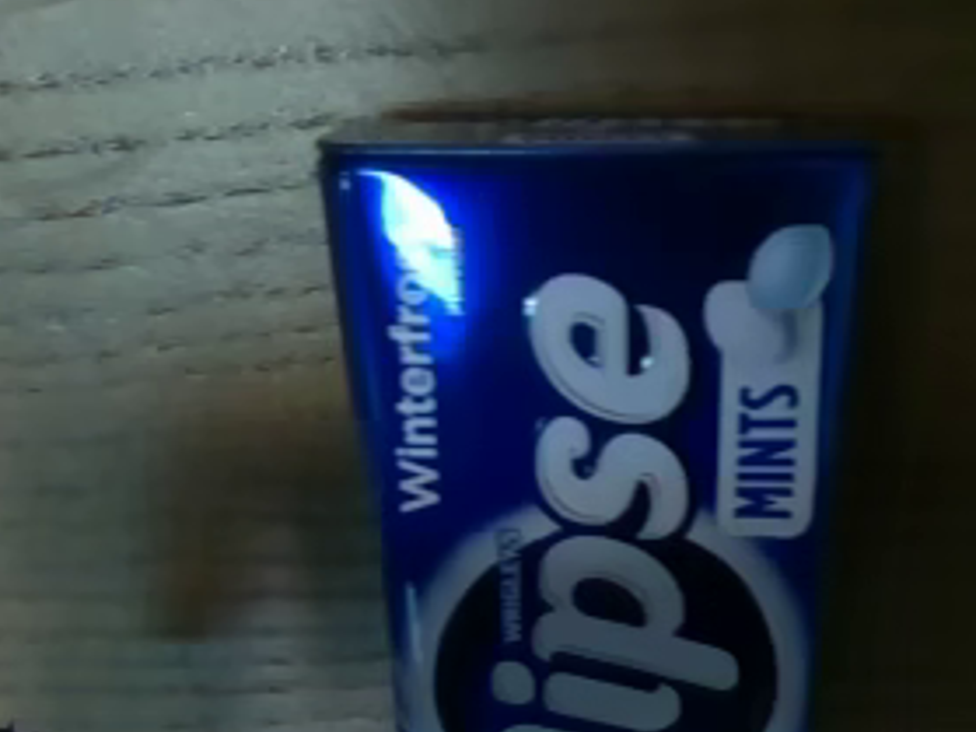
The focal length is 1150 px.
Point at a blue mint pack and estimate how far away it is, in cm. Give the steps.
Position in the image: (592, 267)
Edge pixels: (386, 563), (820, 563)
Size in the image = 820 - 386 = 434 px
True size ≈ 3.2 cm
Depth = focal length × true size / size in the image = 1150 × 3.2 / 434 = 8.5 cm
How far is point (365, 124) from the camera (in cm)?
9.6
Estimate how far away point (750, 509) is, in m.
0.08
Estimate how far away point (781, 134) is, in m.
0.10
